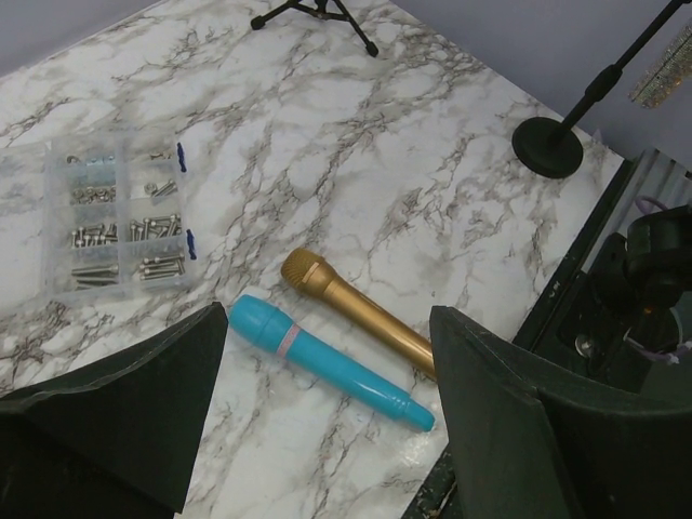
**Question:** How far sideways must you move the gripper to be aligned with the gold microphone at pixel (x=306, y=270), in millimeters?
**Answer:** left 38 mm

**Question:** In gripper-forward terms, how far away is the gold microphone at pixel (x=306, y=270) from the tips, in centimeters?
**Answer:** roughly 20.1 cm

